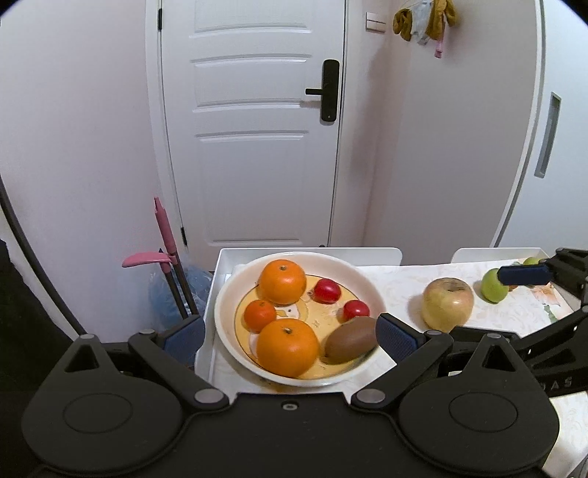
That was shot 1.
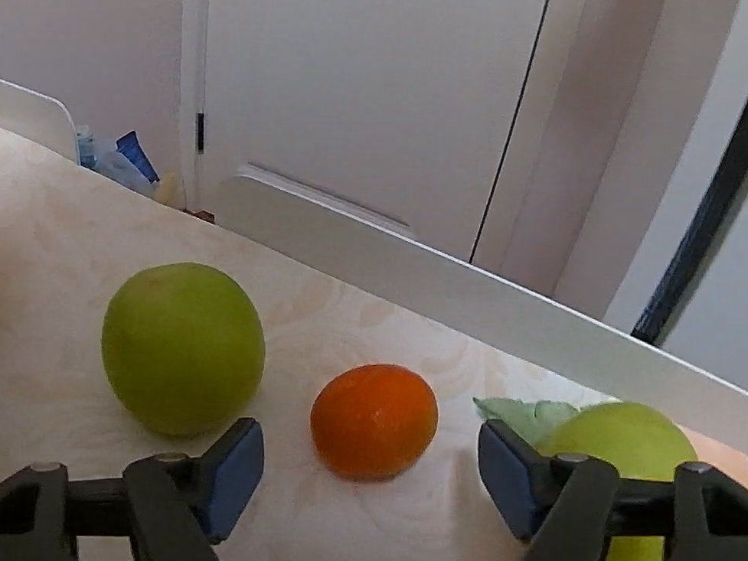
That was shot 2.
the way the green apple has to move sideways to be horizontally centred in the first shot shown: left.
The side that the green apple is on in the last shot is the left.
